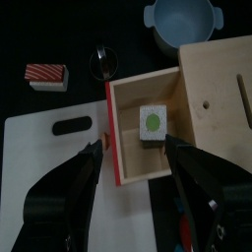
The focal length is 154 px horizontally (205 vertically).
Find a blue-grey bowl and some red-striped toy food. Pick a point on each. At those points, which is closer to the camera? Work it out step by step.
Blue-grey bowl: pixel (184, 22), depth ≈ 34.5 cm
Red-striped toy food: pixel (46, 75), depth ≈ 29.7 cm
Comparison: 29.7 < 34.5
Answer: red-striped toy food
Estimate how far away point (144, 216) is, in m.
0.27
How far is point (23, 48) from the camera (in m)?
0.33
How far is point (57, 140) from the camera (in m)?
0.30
